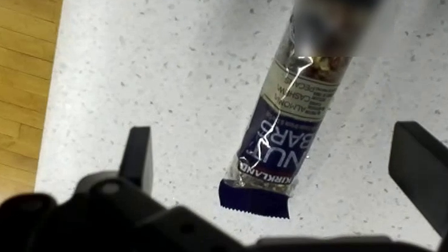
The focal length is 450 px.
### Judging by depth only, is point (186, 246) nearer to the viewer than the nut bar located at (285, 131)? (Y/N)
Y

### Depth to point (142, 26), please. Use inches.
The depth is 9.0 inches.

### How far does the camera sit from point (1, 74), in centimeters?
That's 129.2 centimeters.

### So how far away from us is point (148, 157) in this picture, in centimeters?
The depth is 14.1 centimeters.

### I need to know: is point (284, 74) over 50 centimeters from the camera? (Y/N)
N

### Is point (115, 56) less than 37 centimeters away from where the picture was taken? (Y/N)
Y

